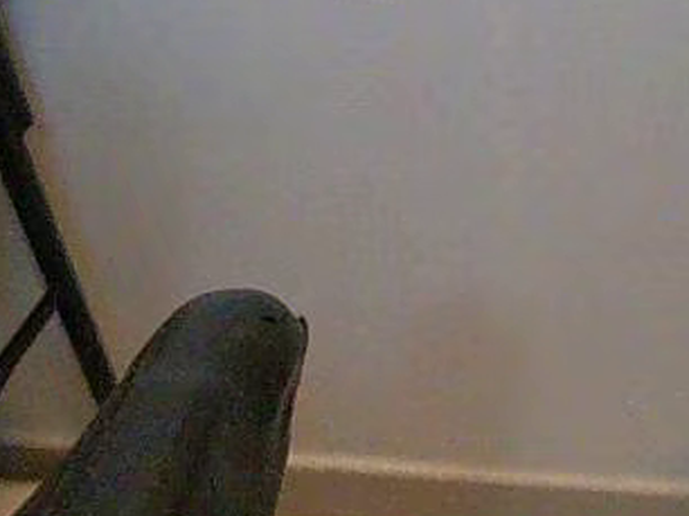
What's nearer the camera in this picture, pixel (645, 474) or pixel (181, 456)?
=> Pixel (181, 456).
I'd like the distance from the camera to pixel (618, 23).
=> 0.622 metres.
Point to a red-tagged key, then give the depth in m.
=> No red-tagged key visible.
